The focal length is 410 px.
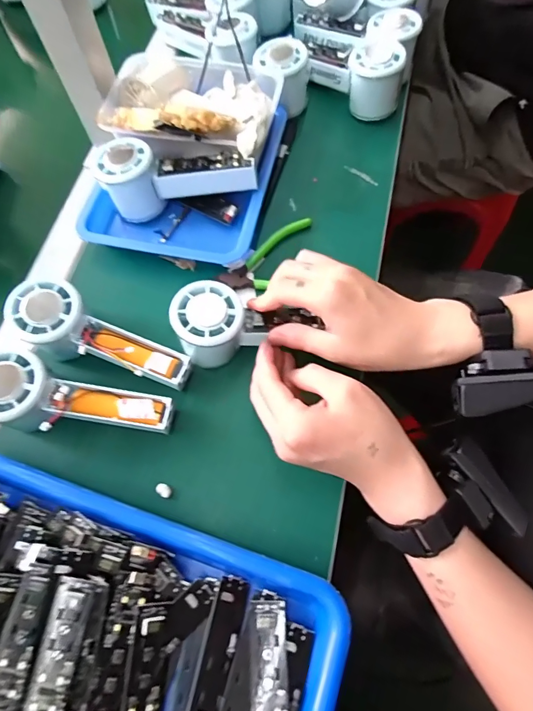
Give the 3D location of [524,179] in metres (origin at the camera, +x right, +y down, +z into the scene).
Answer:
(0.431, -0.295, 0.699)

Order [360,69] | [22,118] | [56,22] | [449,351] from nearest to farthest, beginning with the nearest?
1. [449,351]
2. [56,22]
3. [360,69]
4. [22,118]

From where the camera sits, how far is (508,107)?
0.617 meters

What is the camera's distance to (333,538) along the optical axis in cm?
32.4

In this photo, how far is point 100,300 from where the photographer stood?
0.387 meters

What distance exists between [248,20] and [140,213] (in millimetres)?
261

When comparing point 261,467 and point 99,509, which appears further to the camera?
point 261,467

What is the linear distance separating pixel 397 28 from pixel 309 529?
517mm

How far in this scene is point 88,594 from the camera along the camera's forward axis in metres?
0.274

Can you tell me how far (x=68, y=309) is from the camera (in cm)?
33.4

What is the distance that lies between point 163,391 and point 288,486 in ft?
0.440

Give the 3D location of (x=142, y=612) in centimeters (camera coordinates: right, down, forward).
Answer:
(-8.2, 16.9, 27.5)

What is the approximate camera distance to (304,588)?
0.935 feet

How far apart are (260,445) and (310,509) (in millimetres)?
65

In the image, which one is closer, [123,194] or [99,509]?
[99,509]

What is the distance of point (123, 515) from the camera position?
300 mm

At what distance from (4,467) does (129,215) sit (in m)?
0.255

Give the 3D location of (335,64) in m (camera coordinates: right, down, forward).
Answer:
(0.076, -0.326, 0.459)

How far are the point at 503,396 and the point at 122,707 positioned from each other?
318 millimetres

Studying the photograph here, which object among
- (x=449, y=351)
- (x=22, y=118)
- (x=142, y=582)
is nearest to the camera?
(x=142, y=582)

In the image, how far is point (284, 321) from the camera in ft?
1.150

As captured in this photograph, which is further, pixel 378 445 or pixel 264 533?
pixel 264 533

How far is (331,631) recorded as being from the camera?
28.0cm
